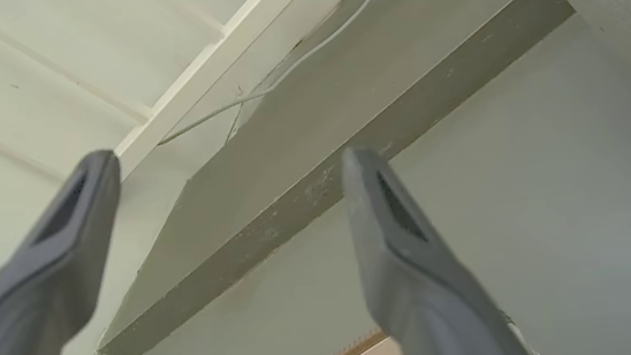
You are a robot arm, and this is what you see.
Not the pixel distance, the real one: how far is the surface at x=199, y=348 from the surface at x=532, y=221, in cm? Round it. Number only. -> 58
Let me know the depth of the surface at x=593, y=186. Report lengths in cm. Round it. Number only. -> 60
how far away is the surface at x=340, y=16 from the camera in this shot
Report lengths in cm. Round it. Number only. -> 99
Tell me the distance from the camera to the surface at x=343, y=317. Report lengths in cm. Round it. Number only. -> 75
Which is the closer of the two, the surface at x=460, y=38 or the surface at x=199, y=348? -> surface at x=460, y=38
Camera distance of the surface at x=532, y=221, in cm? Round it. Number only. -> 62
